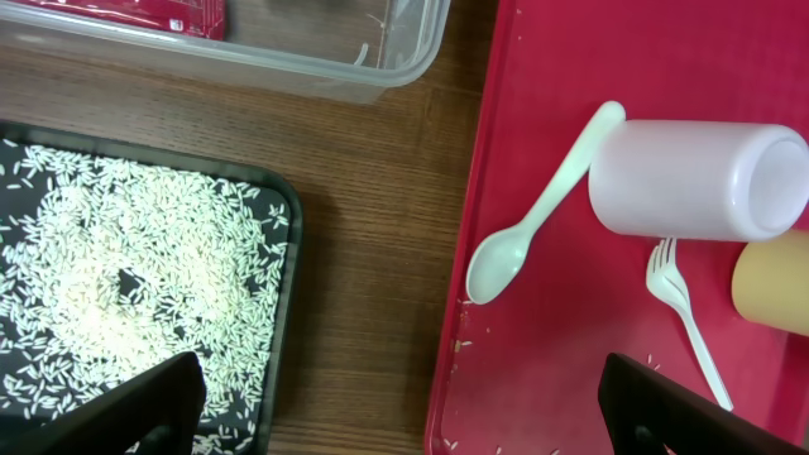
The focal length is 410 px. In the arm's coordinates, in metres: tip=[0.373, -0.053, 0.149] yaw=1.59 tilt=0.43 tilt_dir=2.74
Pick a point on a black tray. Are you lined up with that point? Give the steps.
Black tray: at (20, 133)
Where the gripper would land: (357, 265)
Gap right in the picture ≈ -0.174 m
Gap up in the picture ≈ 0.073 m
Picture right, in the arm's axes = (cos(yaw), sin(yaw)) = (cos(1.59), sin(1.59)) = (-0.019, 1.000)
Picture up, in the arm's axes = (-sin(yaw), cos(yaw)) = (-1.000, -0.019)
Move = gap right × picture right + gap up × picture up = -0.174 × (-0.019, 1.000) + 0.073 × (-1.000, -0.019) = (-0.070, -0.175) m
New position = tip + move = (0.373, -0.053) + (-0.070, -0.175) = (0.303, -0.228) m
Distance to move = √((-0.070)² + (-0.175)²) = 0.188 m
Lined up (within 0.02 m)? 0.188 ≥ 0.02, so no
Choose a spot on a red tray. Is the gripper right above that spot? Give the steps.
Red tray: at (692, 58)
Where the gripper would land: (357, 265)
Gap right in the picture ≈ 0.229 m
Gap up in the picture ≈ 0.139 m
Picture right, in the arm's axes = (cos(yaw), sin(yaw)) = (cos(1.59), sin(1.59)) = (-0.019, 1.000)
Picture up, in the arm's axes = (-sin(yaw), cos(yaw)) = (-1.000, -0.019)
Move = gap right × picture right + gap up × picture up = 0.229 × (-0.019, 1.000) + 0.139 × (-1.000, -0.019) = (-0.143, 0.226) m
New position = tip + move = (0.373, -0.053) + (-0.143, 0.226) = (0.230, 0.173) m
Distance to move = √((-0.143)² + 0.226²) = 0.267 m
Lined up (within 0.02 m)? 0.267 ≥ 0.02, so no
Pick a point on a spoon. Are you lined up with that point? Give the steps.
Spoon: at (498, 258)
Where the gripper would land: (357, 265)
Gap right in the picture ≈ 0.088 m
Gap up in the picture ≈ 0.003 m
Picture right, in the arm's axes = (cos(yaw), sin(yaw)) = (cos(1.59), sin(1.59)) = (-0.019, 1.000)
Picture up, in the arm's axes = (-sin(yaw), cos(yaw)) = (-1.000, -0.019)
Move = gap right × picture right + gap up × picture up = 0.088 × (-0.019, 1.000) + 0.003 × (-1.000, -0.019) = (-0.005, 0.088) m
New position = tip + move = (0.373, -0.053) + (-0.005, 0.088) = (0.368, 0.035) m
Distance to move = √((-0.005)² + 0.088²) = 0.088 m
Lined up (within 0.02 m)? 0.088 ≥ 0.02, so no
